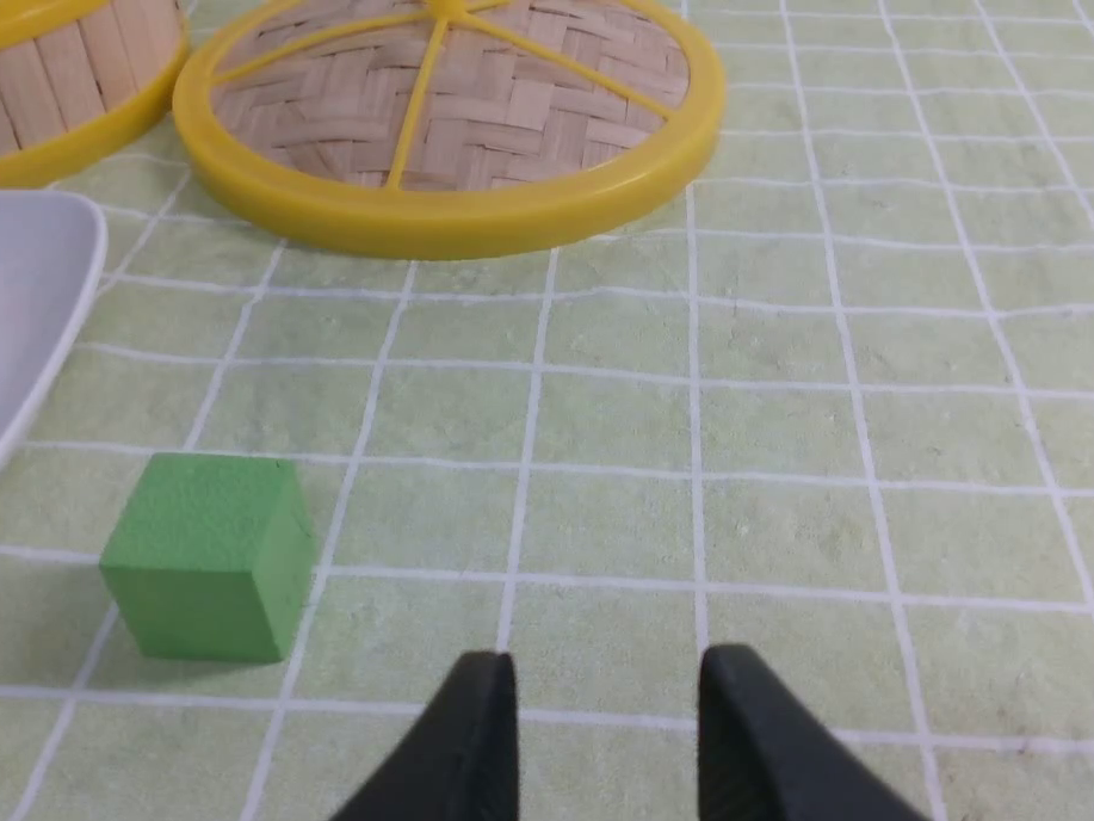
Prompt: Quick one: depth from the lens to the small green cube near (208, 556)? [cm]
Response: 23.8cm

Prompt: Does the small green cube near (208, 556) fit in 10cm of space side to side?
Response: Yes

